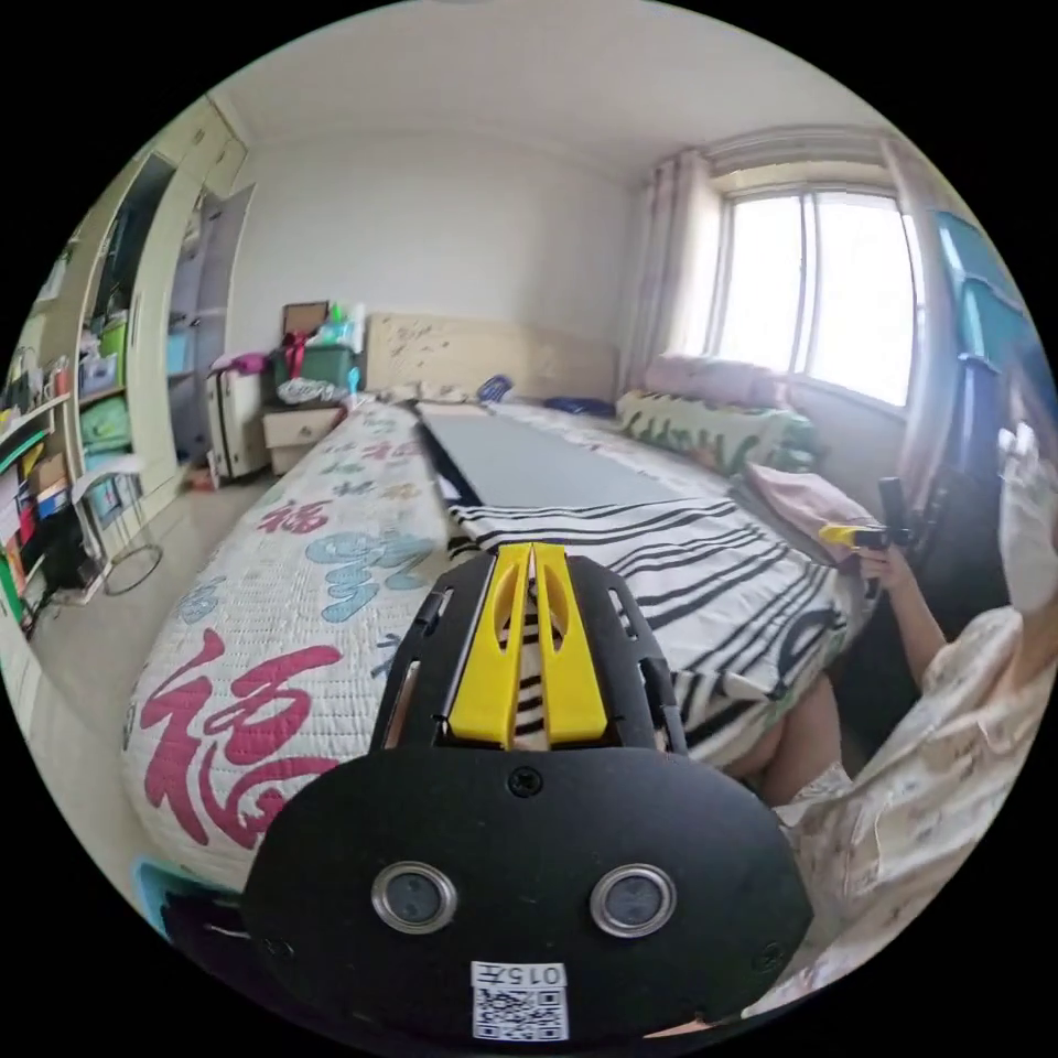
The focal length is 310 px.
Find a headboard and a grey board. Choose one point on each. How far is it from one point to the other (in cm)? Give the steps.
Headboard: pixel (439, 351), depth: about 251.8 cm
Grey board: pixel (505, 461), depth: about 98.6 cm
Offset in the image plane: about 173.0 cm
Depth offset = 251.8 - 98.6 = 153.2 cm
Total distance = sqrt(offset in the image plane^2 + depth offset^2) = sqrt(173.0^2 + 153.2^2) = 231.1 cm
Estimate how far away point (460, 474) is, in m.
0.819
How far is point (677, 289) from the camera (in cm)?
205.4
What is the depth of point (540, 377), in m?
3.002
